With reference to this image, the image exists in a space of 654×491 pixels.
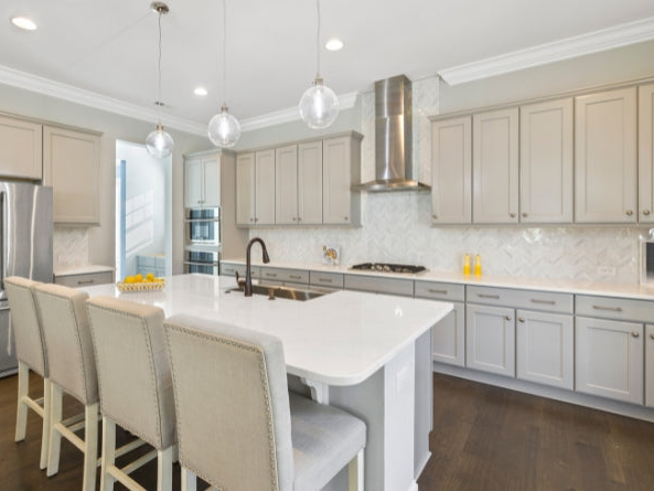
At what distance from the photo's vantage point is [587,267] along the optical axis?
343cm

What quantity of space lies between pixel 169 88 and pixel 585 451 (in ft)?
15.5

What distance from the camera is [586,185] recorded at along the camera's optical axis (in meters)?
3.16

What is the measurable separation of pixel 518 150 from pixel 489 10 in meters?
1.14

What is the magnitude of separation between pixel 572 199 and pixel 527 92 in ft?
3.58

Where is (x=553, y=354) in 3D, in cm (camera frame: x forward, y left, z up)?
(306, -169, -82)

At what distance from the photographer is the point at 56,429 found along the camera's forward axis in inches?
73.6

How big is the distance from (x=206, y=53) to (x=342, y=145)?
5.57ft

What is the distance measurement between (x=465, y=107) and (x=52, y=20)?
11.8 ft

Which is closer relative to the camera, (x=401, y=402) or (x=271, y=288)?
(x=401, y=402)

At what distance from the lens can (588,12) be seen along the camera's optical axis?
292 cm

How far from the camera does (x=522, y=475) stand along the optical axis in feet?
7.11

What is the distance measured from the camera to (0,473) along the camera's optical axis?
6.30 feet

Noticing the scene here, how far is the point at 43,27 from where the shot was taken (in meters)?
2.76

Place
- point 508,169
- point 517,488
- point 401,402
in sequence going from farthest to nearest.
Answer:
point 508,169
point 517,488
point 401,402

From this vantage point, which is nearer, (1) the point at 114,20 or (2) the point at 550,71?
(1) the point at 114,20

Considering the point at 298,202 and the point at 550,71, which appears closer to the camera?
the point at 550,71

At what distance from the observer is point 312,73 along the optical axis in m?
3.82

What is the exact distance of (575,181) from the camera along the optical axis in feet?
10.5

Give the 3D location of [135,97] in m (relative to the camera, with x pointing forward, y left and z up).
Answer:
(4.31, 2.25, 1.73)

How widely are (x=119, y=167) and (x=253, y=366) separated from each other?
245 inches

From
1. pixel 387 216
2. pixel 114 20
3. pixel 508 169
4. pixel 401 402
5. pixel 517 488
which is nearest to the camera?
pixel 401 402

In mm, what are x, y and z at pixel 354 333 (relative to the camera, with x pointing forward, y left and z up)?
(1536, -104, -349)
